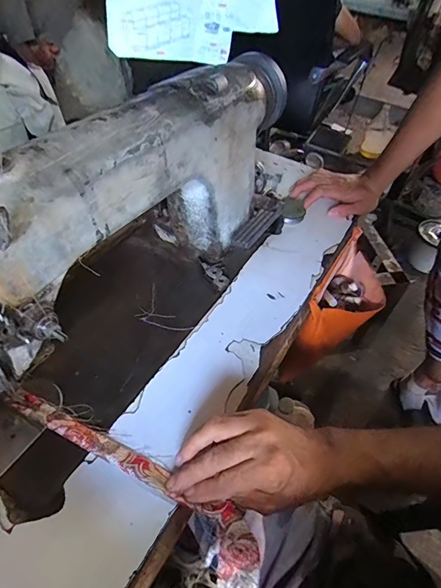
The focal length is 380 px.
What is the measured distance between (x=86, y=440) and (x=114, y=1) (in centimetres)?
57.5

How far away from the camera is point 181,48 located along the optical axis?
629 mm

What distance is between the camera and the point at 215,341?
0.45 metres

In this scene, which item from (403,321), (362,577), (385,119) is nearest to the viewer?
(362,577)

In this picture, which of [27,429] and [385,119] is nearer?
[27,429]

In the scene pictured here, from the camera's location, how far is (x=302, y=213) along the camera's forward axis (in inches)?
24.24

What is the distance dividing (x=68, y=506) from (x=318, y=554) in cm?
32.6

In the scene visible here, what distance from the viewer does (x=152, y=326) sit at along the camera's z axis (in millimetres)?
469

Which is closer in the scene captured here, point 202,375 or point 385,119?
point 202,375

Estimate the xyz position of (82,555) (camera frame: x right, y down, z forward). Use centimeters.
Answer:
(-11.3, 21.5, 30.6)

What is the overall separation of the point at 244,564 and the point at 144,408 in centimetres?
17.6

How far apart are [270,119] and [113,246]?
27.9cm

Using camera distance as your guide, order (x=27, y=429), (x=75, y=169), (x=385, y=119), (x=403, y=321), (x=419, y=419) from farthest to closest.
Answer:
1. (x=385, y=119)
2. (x=403, y=321)
3. (x=419, y=419)
4. (x=27, y=429)
5. (x=75, y=169)

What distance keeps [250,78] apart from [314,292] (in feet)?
0.90

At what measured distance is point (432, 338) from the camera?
2.614 feet

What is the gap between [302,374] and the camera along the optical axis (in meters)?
1.27

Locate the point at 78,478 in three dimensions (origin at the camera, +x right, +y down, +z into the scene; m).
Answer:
(-0.128, 0.168, 0.343)

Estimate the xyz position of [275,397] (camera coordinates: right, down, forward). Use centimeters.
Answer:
(10.0, 19.1, 68.5)

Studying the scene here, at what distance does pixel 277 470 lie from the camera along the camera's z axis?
0.30 metres

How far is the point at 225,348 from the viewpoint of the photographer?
0.45 metres

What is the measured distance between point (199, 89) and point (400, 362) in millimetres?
1281

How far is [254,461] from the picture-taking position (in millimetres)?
310

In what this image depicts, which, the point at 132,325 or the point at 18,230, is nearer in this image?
the point at 18,230
